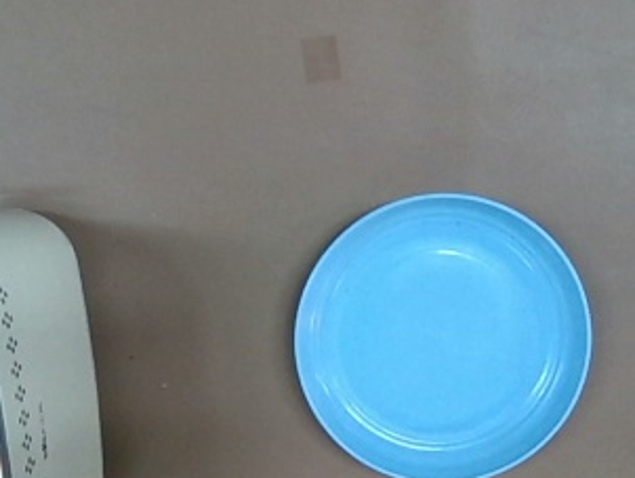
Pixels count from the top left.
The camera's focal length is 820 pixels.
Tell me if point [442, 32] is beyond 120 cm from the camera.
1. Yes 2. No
2
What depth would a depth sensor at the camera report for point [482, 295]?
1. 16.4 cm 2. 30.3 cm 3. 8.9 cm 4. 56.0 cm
4
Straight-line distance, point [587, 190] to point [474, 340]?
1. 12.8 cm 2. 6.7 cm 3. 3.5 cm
1
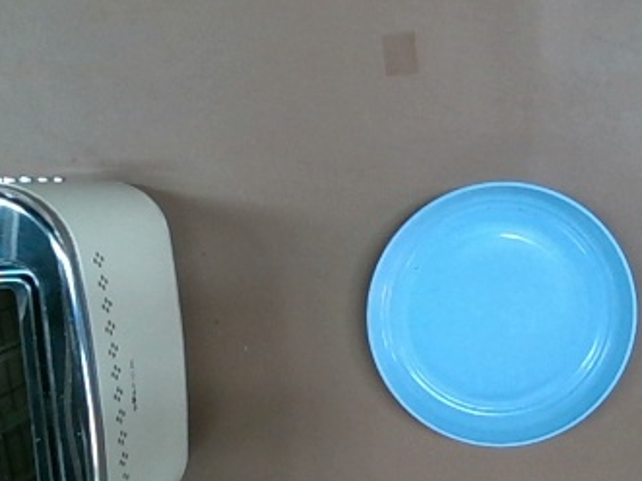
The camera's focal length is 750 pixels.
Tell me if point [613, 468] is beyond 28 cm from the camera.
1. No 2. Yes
2
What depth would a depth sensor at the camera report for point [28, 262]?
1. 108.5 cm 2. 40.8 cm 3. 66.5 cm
2
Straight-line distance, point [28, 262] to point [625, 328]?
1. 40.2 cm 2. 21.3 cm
1
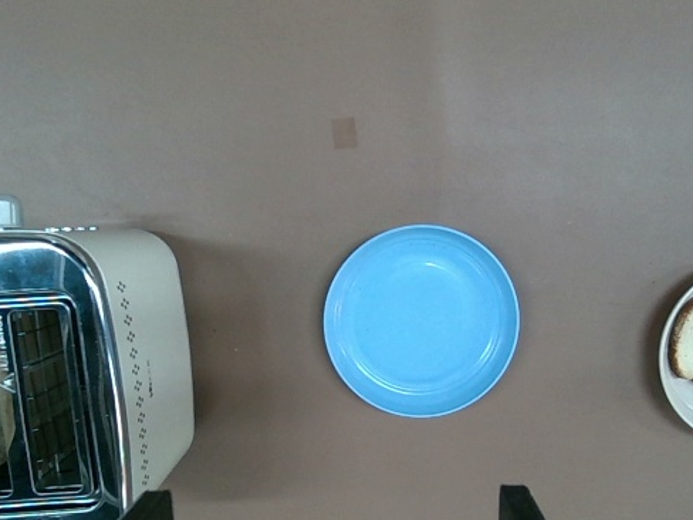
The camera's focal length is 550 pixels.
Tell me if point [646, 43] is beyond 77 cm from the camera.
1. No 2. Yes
1
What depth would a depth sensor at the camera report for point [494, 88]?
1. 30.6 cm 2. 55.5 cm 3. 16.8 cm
2
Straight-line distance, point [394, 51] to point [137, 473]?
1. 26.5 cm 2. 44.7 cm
2
